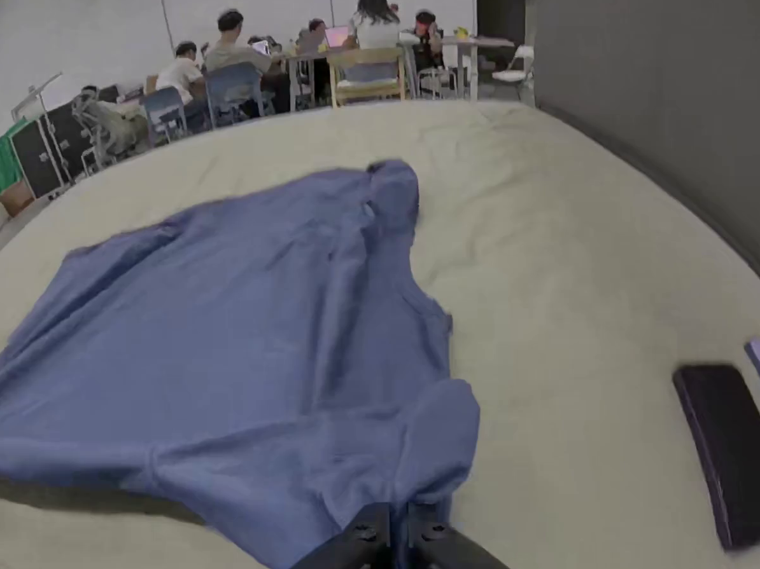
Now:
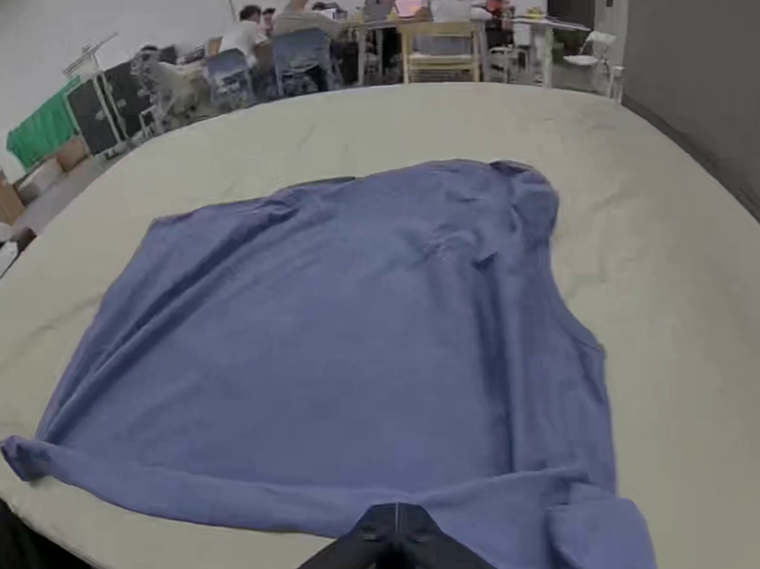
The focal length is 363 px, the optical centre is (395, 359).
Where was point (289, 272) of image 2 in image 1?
[164, 284]
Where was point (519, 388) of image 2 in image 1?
[346, 364]
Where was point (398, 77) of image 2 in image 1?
[328, 106]
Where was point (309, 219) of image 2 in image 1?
[192, 236]
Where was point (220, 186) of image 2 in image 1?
[128, 216]
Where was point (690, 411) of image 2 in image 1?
[566, 375]
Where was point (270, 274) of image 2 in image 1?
[148, 288]
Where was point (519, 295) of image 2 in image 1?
[366, 278]
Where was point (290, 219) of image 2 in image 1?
[177, 239]
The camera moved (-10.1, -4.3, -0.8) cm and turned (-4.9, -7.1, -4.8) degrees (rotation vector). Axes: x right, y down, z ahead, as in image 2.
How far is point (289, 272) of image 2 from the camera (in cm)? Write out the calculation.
Match in image 1: (164, 284)
Lens distortion: too large to triangulate
Depth by eye ≈ 41.5 cm
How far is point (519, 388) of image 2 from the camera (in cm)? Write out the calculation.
Match in image 1: (346, 364)
Lens distortion: small
Corrected for the turn = (346, 364) rotated by (4.9, 7.1, 4.8) degrees = (392, 331)
Shift in x = 392 - 519 = -127 px
Pixels from centre = 392 - 395 = -3 px
Depth = (focal length · move right - pixels from centre · move ahead) / shift = (363 · (-10.1) - (-3) · (-0.8)) / (-127) = (-3666.3 - 2.4) / (-127) = -3668.7 / (-127) = 28.9 cm
